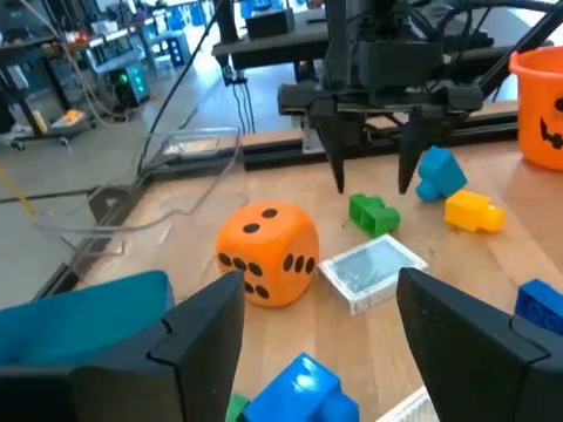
Query: How far would the fingers have to move in a straight line to touch the blue box located at x=545, y=308?
1: 0.574 meters 2: 0.275 meters 3: 0.063 meters 4: 0.132 meters
Result: 2
Query: In order to align with the die located at x=266, y=244, should the arm translate left or right?
1: left 2: right
Result: 1
Query: Find the distance between the die located at x=266, y=244 and the camera.
1: 0.592 meters 2: 0.345 meters
Result: 2
